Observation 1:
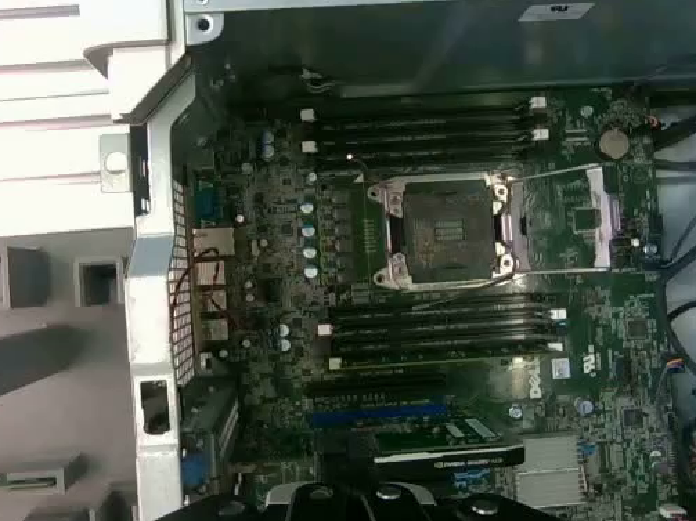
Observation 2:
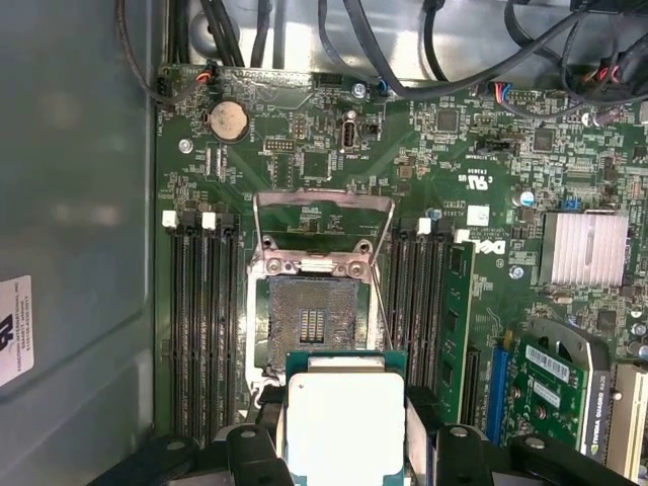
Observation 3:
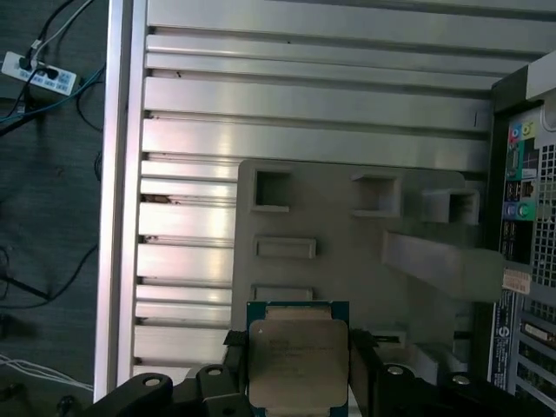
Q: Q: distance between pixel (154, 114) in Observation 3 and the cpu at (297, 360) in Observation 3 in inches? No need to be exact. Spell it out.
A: Eleven inches
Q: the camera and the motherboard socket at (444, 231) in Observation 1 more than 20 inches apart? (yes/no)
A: No
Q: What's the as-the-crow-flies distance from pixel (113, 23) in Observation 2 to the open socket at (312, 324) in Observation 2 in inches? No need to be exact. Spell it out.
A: Seven inches
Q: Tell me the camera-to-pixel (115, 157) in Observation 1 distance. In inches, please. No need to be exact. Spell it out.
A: Eight inches
